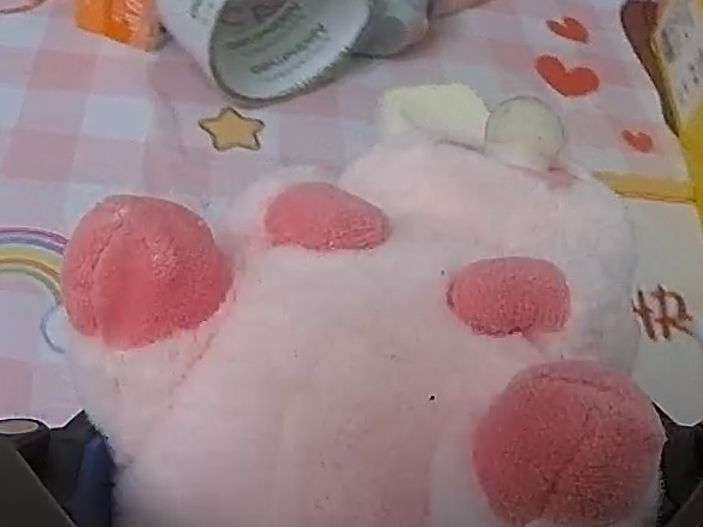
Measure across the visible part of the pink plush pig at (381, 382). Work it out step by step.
True span: about 7.1 cm
Edges: (100, 429), (636, 340)
Span in the image = sqrt((636 - 100)^2 + (429 - 340)^2) = 543 px
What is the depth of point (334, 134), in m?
0.376
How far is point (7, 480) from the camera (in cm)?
8.5
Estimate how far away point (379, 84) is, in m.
0.409
